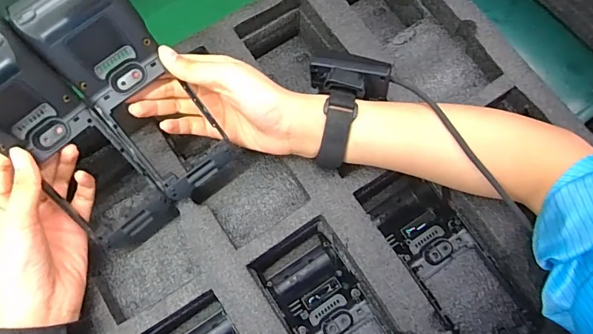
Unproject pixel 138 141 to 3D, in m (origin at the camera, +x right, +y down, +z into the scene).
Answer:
(-0.147, -0.023, 0.387)

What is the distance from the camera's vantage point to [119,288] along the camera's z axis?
1.227ft

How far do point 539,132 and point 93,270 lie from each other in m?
0.406

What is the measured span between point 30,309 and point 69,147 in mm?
125

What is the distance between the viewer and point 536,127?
0.345 meters

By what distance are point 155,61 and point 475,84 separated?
1.040 ft

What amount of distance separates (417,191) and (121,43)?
319mm

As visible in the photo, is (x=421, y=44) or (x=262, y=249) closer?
(x=262, y=249)

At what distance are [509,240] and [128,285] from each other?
347 millimetres

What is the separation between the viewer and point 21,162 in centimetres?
31.3

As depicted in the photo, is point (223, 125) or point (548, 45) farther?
point (548, 45)

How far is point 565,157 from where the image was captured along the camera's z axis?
335mm

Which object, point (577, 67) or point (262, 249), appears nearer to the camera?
point (262, 249)

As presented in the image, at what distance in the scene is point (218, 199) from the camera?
1.303ft

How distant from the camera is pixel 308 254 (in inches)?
16.78

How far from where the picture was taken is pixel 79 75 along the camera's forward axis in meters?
0.317

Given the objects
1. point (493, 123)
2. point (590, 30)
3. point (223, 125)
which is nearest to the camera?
point (493, 123)

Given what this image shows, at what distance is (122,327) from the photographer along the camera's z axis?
13.44 inches

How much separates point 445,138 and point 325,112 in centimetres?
10.0

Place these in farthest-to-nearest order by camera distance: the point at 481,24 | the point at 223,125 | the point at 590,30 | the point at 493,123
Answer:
the point at 590,30, the point at 481,24, the point at 223,125, the point at 493,123

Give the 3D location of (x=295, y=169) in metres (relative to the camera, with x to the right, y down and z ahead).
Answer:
(-0.001, 0.003, 0.384)

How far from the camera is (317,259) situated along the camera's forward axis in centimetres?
42.3

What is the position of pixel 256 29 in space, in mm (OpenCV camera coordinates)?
(-42, -145, 444)
